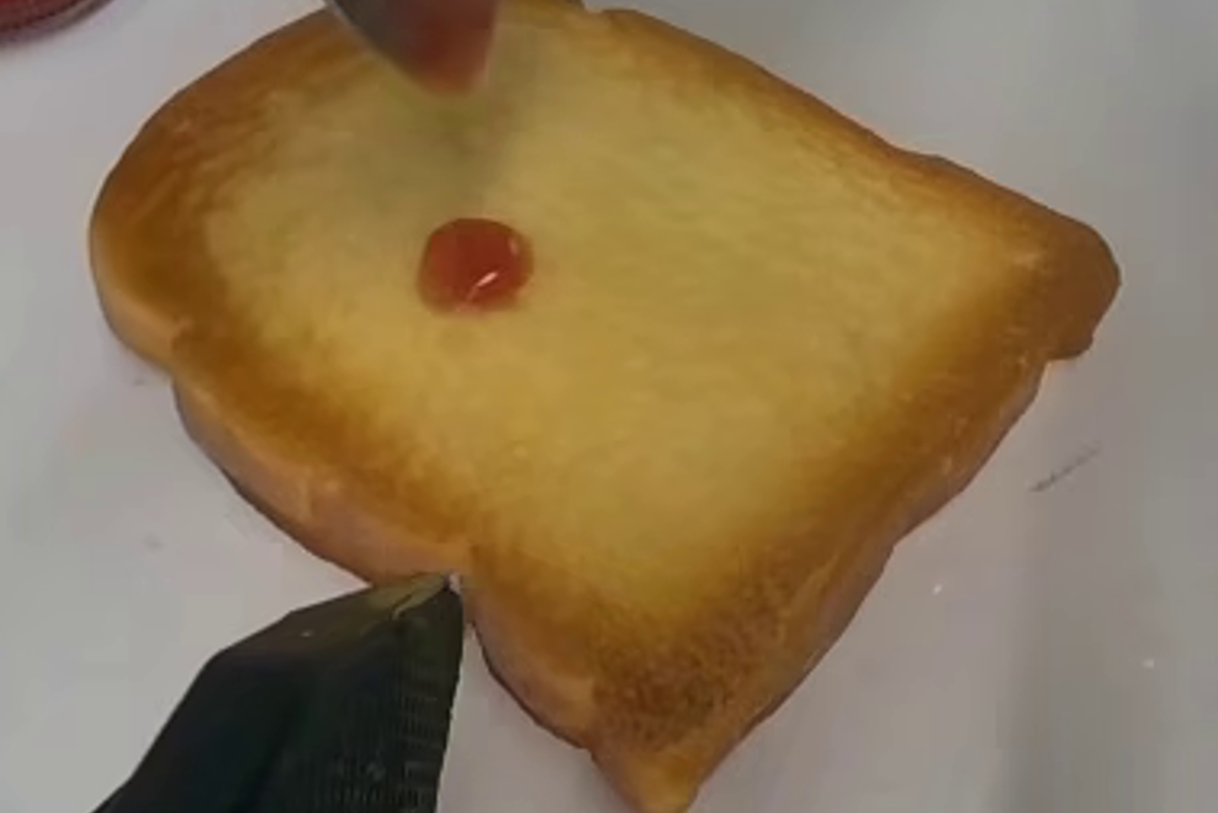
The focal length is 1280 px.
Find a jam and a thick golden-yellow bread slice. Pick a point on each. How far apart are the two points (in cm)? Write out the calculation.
Jam: at (480, 258), depth ≈ 18.5 cm
Thick golden-yellow bread slice: at (779, 329), depth ≈ 18.2 cm
Offset in the image plane ≈ 4.5 cm
Depth offset = 18.5 − 18.2 = 0.3 cm
Total distance = √(offset in the image plane² + depth offset²) = √(4.5² + 0.3²) = 4.5 cm
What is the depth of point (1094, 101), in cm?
24.6
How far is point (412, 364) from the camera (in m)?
0.175
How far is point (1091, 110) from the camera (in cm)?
24.4
